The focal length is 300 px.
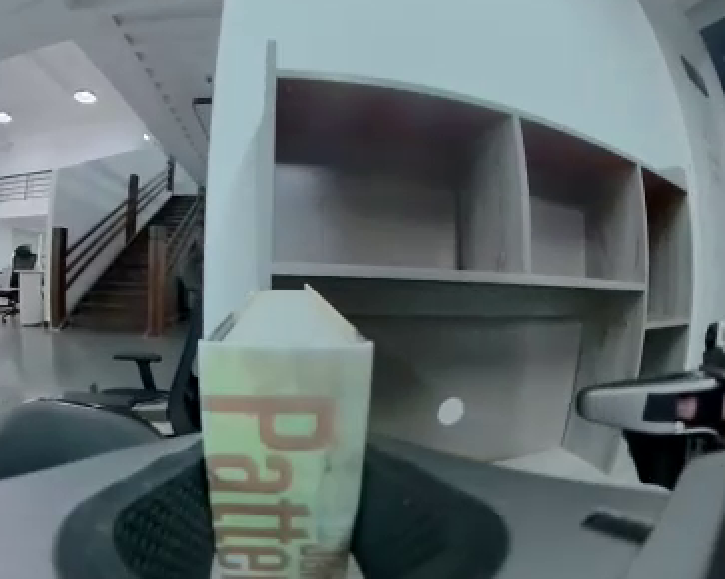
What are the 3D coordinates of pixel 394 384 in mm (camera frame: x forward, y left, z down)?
(470, -53, 147)

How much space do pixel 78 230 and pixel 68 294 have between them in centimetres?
84.3

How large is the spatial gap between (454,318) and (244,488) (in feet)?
1.497

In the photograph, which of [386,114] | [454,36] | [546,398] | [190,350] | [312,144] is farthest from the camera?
[190,350]

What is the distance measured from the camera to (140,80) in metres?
1.722

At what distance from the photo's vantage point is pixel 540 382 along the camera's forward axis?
0.546 meters

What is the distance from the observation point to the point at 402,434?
1.576 ft

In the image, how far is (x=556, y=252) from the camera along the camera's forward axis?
531 millimetres

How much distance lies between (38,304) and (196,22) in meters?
3.396

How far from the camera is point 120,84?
1.577 meters

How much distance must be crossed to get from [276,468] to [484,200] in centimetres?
43.0

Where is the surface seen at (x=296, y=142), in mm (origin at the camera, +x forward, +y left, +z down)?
(395, 85, -209)

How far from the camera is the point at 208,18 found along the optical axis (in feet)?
4.544

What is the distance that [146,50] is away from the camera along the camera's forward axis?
1.490m

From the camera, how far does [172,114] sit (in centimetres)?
239.3

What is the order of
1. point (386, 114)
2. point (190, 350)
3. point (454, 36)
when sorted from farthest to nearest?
point (190, 350) > point (454, 36) > point (386, 114)

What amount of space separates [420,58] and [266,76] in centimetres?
31.2

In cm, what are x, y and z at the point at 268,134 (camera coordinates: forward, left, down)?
(27.4, 8.8, -15.8)

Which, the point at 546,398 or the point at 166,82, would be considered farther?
the point at 166,82

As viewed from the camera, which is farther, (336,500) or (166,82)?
(166,82)

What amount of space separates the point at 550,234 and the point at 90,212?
4.551 meters

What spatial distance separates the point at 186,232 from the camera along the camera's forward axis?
3594 millimetres

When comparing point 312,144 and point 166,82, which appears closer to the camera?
point 312,144
